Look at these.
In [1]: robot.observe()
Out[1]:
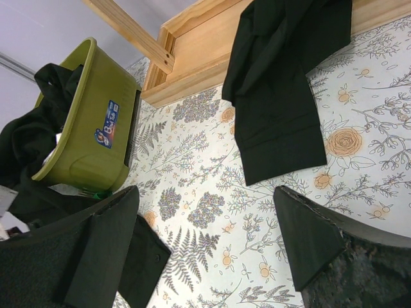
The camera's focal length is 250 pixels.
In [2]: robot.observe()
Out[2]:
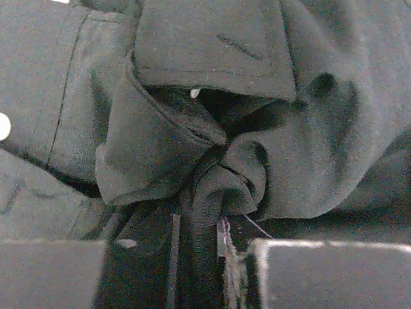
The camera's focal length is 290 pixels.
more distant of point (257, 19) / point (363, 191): point (363, 191)
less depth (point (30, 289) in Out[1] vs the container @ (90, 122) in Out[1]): point (30, 289) in Out[1]
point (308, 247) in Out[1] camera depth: 3.9 in
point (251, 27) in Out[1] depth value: 15.8 in
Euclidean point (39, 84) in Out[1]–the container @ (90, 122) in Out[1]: 8.5 in
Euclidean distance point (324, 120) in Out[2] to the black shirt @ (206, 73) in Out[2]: 2.0 in
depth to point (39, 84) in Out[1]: 23.7 in
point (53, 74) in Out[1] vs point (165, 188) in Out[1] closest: point (165, 188) in Out[1]
